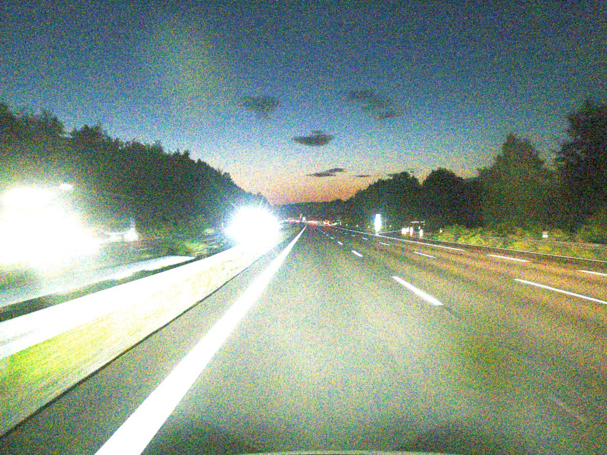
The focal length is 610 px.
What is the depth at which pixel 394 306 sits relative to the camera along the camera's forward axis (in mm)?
11723

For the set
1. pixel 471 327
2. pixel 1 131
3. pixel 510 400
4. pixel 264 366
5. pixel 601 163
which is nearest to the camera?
pixel 510 400

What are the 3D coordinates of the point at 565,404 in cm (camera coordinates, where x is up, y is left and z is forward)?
(-148, -230, 530)

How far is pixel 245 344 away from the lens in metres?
8.00

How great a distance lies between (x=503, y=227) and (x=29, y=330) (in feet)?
177

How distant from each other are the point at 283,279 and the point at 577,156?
33494 millimetres

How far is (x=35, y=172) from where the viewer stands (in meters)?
60.9

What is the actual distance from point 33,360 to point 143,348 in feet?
4.99

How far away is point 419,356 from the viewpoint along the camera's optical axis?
737 cm

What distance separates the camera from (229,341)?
8.27 metres

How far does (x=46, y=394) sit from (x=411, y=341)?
4.60 metres

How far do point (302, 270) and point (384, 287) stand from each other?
19.7 feet

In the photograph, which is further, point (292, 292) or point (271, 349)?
point (292, 292)

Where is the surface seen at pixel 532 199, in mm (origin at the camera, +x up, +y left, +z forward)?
(2512, -21594, 57090)

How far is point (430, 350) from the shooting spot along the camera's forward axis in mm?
7702

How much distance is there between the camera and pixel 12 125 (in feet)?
178

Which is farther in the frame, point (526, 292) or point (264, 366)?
point (526, 292)

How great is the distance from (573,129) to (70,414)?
144 feet

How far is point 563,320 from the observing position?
10.3 m

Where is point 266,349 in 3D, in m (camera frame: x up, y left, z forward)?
(-1.46, 0.46, 7.71)

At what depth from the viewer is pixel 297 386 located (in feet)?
19.4

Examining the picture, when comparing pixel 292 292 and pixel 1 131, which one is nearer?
pixel 292 292

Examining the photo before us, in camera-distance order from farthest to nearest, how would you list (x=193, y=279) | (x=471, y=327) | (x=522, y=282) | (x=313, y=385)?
(x=522, y=282), (x=193, y=279), (x=471, y=327), (x=313, y=385)
